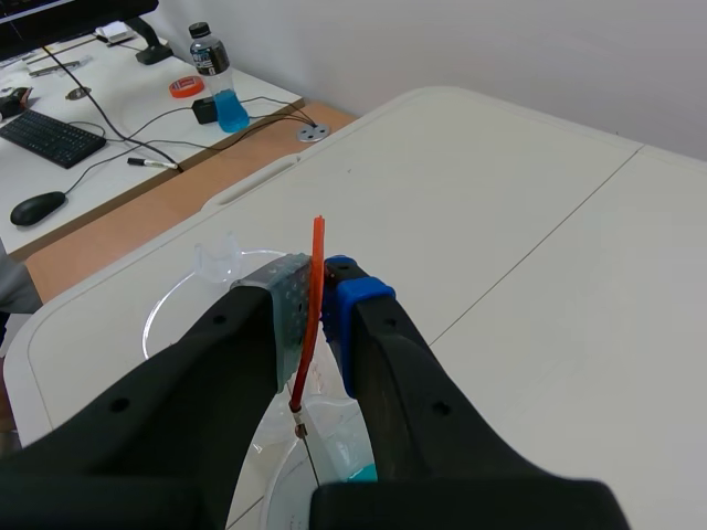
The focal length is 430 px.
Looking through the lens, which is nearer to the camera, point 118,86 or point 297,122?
point 297,122

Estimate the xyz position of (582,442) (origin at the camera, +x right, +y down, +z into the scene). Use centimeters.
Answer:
(13.1, 10.6, 25.2)

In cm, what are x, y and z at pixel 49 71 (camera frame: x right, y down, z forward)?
(-106.3, -65.5, 145.8)

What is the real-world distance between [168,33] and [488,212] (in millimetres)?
1514

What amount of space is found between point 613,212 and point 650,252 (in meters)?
0.050

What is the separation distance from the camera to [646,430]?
0.251 meters

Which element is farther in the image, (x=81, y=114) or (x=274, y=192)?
(x=81, y=114)

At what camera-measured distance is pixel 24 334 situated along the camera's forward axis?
1.160 feet

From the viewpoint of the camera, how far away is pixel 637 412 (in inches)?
10.19

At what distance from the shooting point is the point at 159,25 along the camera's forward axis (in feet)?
4.861

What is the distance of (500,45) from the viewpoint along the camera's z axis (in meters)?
0.608

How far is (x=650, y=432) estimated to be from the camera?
25.0cm

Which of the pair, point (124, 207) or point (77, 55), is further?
point (77, 55)

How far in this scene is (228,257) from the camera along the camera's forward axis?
0.387 meters

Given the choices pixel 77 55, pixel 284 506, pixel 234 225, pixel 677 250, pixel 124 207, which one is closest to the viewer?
pixel 284 506

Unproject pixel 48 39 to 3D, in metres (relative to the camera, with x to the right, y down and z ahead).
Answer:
(-0.786, -0.563, 1.074)

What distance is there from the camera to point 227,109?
959mm

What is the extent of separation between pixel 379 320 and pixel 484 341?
0.234 metres

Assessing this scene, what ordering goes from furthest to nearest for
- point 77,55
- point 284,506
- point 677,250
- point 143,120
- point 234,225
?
point 77,55, point 143,120, point 234,225, point 677,250, point 284,506

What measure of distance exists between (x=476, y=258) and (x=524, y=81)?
0.388m

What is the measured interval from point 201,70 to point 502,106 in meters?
0.658

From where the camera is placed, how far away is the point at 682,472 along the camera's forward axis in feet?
0.769

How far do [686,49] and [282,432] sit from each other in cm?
55.0
